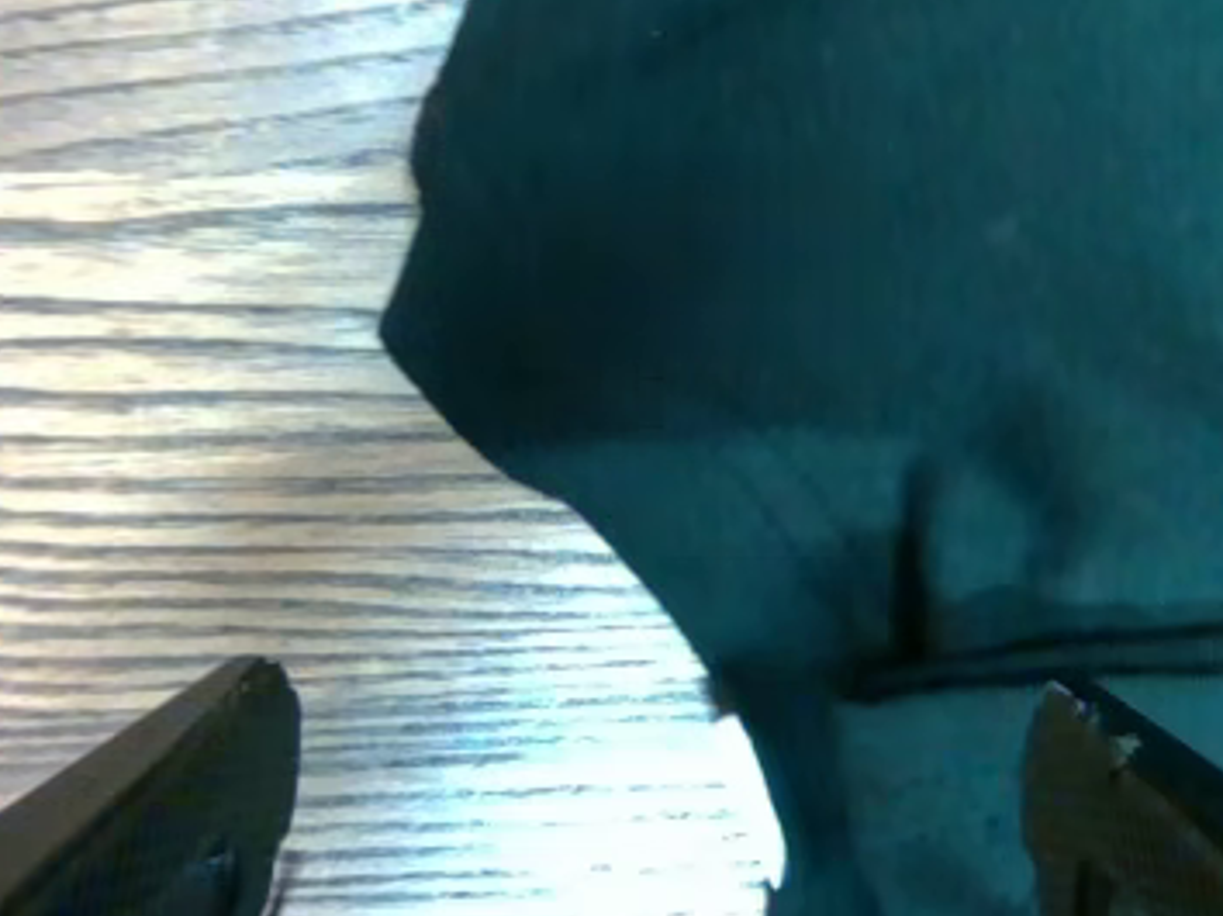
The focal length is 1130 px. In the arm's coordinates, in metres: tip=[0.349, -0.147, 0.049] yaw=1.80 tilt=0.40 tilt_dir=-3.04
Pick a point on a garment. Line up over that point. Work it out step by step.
Garment: at (1093, 257)
Spot straight below the gripper: (641, 550)
Gap right in the picture ≈ 0.061 m
Gap up in the picture ≈ 0.040 m
Picture right, in the arm's axes = (cos(yaw), sin(yaw)) = (cos(1.80), sin(1.80)) = (-0.227, 0.974)
Picture up, in the arm's axes = (-sin(yaw), cos(yaw)) = (-0.974, -0.227)
Move = gap right × picture right + gap up × picture up = 0.061 × (-0.227, 0.974) + 0.040 × (-0.974, -0.227) = (-0.053, 0.050) m
New position = tip + move = (0.349, -0.147) + (-0.053, 0.050) = (0.296, -0.097) m
Length of the move = √((-0.053)² + 0.050²) = 0.073 m
Lined up before the move (within 0.02 m)? 0.073 ≥ 0.02, so no
